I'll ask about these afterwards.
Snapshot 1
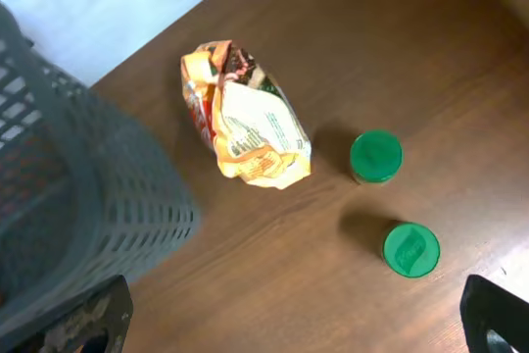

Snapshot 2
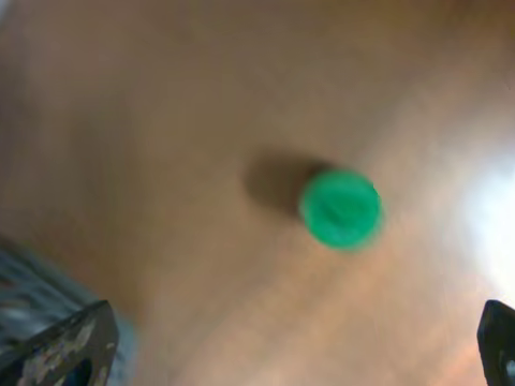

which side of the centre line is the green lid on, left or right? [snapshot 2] right
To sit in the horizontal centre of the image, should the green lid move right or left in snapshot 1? left
